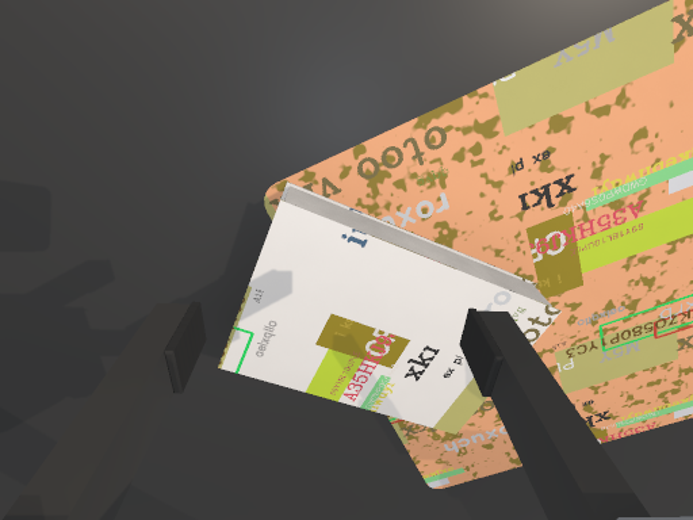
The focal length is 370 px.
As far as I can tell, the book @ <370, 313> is 21.1 cm from the camera.
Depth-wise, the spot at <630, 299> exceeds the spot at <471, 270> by 3.7 cm.
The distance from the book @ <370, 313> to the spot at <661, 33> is 19.8 cm.
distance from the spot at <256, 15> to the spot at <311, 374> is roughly 19.4 cm
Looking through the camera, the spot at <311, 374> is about 23.2 cm away.
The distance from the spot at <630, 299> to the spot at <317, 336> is 21.3 cm.
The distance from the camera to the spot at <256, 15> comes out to 16.8 cm.
